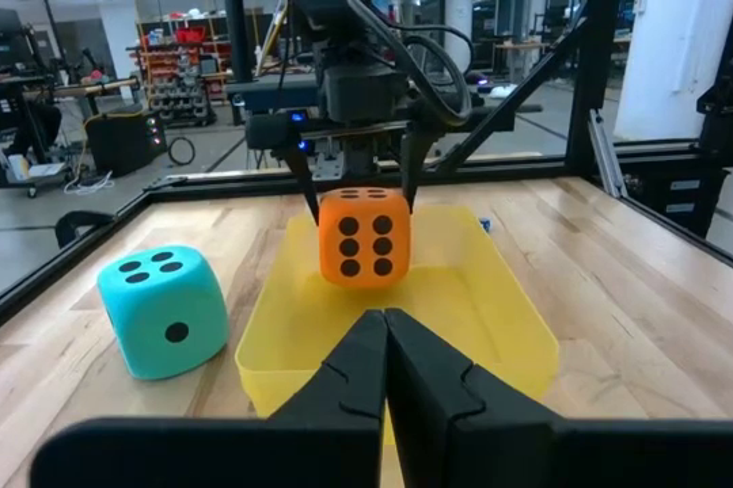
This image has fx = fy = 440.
How far ahead of the fingertips is the shallow yellow tray at pixel column 490, row 305, measured along the gripper's pointing direction? (Unit: inches) Number only.
=> 9
So is the shallow yellow tray at pixel column 490, row 305 left of the fingers, or right of them?
=> right
